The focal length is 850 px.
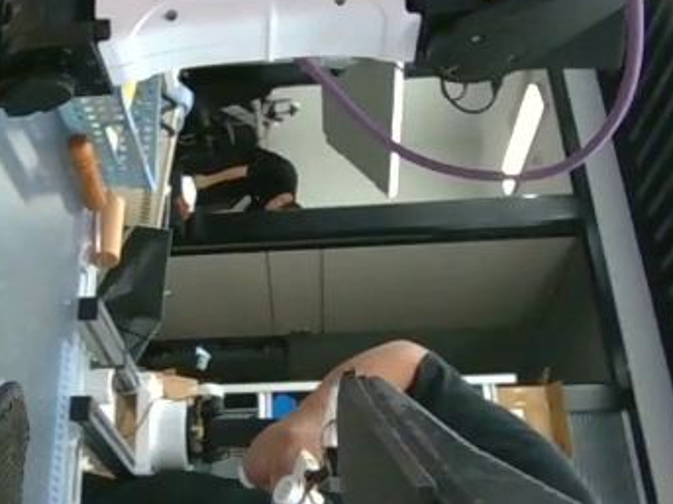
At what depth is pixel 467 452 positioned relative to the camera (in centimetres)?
11.0

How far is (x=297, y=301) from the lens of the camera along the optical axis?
14.499ft

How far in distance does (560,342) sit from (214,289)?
1.759 m

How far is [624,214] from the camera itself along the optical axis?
13.470 ft

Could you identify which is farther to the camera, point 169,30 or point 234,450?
point 234,450

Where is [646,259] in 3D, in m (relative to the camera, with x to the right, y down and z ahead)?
(1.330, 0.040, 3.982)

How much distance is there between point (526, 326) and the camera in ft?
14.796

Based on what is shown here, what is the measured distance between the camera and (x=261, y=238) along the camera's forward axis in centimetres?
406.8

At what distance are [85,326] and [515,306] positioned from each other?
145.64 inches

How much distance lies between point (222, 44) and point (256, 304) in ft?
13.036

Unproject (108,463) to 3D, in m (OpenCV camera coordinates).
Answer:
(-0.305, 0.284, 1.095)

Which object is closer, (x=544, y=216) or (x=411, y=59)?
(x=411, y=59)

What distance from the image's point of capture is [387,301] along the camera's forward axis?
14.512ft

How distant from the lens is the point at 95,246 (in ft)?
3.451

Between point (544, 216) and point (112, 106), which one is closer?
point (112, 106)

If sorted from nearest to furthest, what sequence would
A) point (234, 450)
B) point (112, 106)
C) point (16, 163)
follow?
point (16, 163)
point (112, 106)
point (234, 450)

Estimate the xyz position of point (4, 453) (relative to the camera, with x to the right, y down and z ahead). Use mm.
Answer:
(-50, 30, 120)

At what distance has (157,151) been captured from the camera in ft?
3.735

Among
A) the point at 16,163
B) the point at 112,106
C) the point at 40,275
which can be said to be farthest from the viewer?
the point at 112,106

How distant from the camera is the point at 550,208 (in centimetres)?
414.2

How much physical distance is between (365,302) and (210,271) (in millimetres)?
815

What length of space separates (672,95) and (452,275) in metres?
1.217

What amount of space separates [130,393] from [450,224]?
2999 mm
